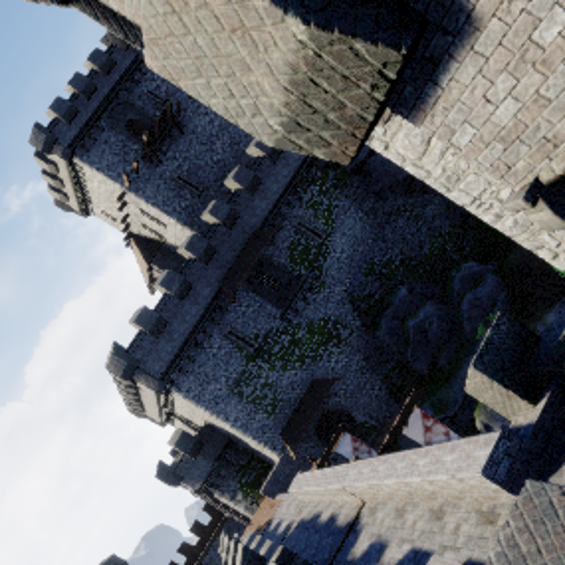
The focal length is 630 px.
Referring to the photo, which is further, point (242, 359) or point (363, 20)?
point (242, 359)

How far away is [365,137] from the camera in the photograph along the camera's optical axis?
16.8 ft

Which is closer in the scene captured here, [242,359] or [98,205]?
[242,359]

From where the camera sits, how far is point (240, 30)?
4457mm

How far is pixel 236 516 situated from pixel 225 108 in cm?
4570

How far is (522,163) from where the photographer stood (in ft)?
15.8

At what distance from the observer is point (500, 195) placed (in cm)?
1135

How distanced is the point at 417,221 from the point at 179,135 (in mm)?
19991

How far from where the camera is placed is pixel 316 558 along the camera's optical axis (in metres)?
21.7

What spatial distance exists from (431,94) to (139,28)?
903 centimetres

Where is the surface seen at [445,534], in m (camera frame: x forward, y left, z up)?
(13.36, -3.61, -5.61)

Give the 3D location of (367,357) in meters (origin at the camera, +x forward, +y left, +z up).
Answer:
(43.27, -5.80, -5.39)

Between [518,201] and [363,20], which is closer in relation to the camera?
[363,20]

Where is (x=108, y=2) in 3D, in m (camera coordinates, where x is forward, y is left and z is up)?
(12.35, 3.12, 4.81)

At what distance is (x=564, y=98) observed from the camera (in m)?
4.20

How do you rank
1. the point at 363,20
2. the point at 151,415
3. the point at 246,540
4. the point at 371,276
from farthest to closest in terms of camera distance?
the point at 151,415
the point at 371,276
the point at 246,540
the point at 363,20

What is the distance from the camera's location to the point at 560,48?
396cm

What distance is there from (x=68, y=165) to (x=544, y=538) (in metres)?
50.4

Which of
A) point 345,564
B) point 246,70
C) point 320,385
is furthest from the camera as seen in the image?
point 320,385

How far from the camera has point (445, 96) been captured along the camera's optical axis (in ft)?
15.4

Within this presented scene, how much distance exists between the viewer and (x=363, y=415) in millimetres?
42011

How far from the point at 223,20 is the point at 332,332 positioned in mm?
39647

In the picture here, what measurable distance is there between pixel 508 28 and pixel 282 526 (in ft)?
101
